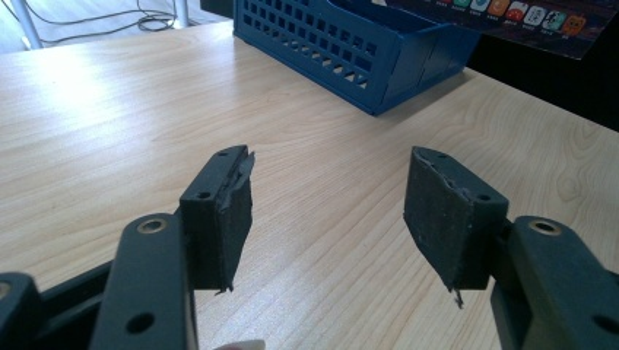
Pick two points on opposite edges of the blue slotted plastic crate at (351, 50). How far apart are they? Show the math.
Real size ≈ 29.8 cm
Edge pixels: (234, 16), (443, 79)
Size in the image = √((443 - 234)² + (79 - 16)²) = 218 px
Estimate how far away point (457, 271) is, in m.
0.082
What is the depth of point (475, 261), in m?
0.080
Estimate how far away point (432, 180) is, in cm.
9.2
